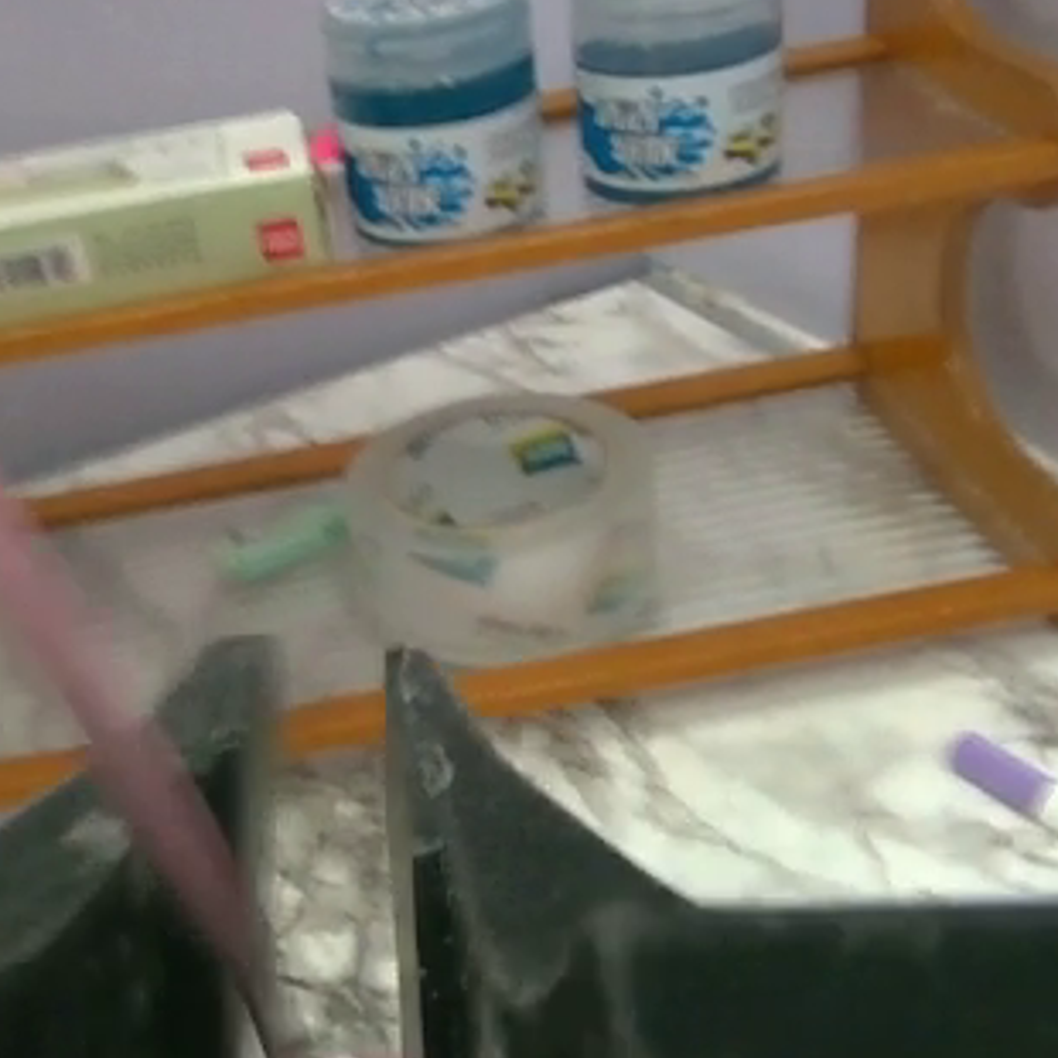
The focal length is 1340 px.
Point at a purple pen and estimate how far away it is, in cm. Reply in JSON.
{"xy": [1042, 790], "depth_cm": 38.7}
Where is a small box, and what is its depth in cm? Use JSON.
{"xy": [121, 216], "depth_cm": 39.8}
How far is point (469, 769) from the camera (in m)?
0.104
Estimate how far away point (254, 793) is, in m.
0.130
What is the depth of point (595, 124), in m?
0.418
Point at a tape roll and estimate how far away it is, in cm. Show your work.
Pixel: (503, 527)
Edge pixels: (349, 535), (653, 525)
Apparent span = √((653 − 349)² + (535 − 525)²) = 304 px
Real span ≈ 10.5 cm
Distance from the camera = focal length × real span / apparent span = 1340 × 10.5 / 304 = 46.3 cm
